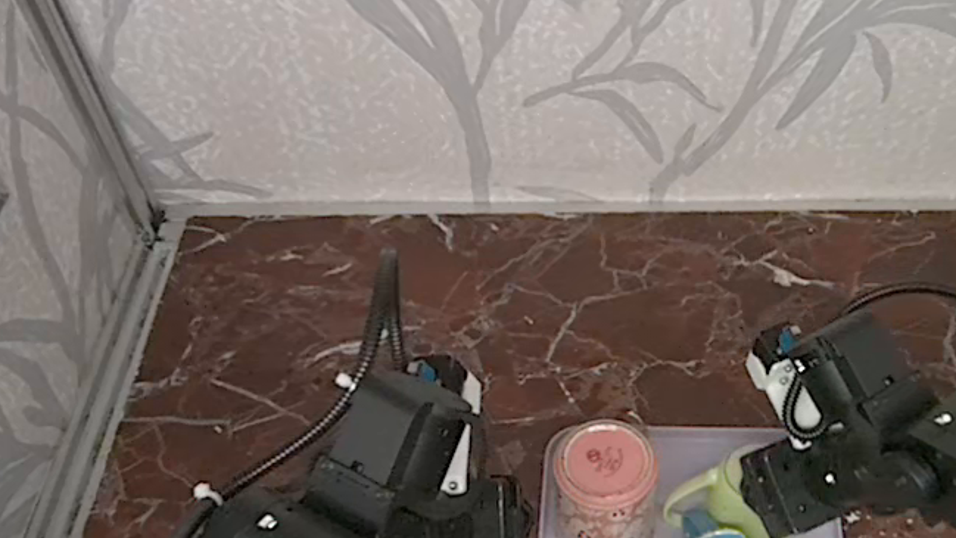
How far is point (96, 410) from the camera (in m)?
1.114
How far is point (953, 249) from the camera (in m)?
1.213
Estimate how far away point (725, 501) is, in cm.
89.5
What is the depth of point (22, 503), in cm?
104.4
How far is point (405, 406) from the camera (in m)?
0.587
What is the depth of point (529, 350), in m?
1.119
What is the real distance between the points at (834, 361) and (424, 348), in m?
0.540
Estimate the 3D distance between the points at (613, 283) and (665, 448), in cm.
22.3
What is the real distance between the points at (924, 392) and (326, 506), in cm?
37.6
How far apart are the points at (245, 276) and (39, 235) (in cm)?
20.3
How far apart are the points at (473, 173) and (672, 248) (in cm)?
24.6
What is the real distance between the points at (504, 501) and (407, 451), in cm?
12.0
